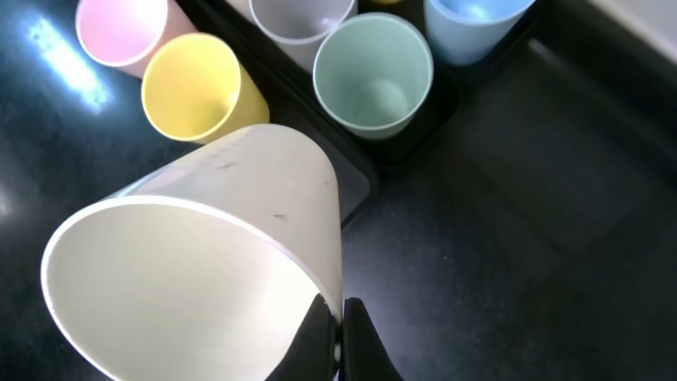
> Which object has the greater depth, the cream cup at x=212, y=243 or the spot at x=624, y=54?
Between the cream cup at x=212, y=243 and the spot at x=624, y=54, the more distant from the lens is the spot at x=624, y=54.
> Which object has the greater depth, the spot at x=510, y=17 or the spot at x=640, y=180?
Between the spot at x=510, y=17 and the spot at x=640, y=180, the more distant from the lens is the spot at x=640, y=180.
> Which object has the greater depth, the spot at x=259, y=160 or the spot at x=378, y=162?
Between the spot at x=259, y=160 and the spot at x=378, y=162, the more distant from the lens is the spot at x=378, y=162.
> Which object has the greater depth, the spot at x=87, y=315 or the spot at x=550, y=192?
Between the spot at x=87, y=315 and the spot at x=550, y=192, the more distant from the lens is the spot at x=550, y=192.
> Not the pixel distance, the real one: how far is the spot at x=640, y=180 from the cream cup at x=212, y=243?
The vector from the spot at x=640, y=180 to the cream cup at x=212, y=243 has a length of 32.1 cm.
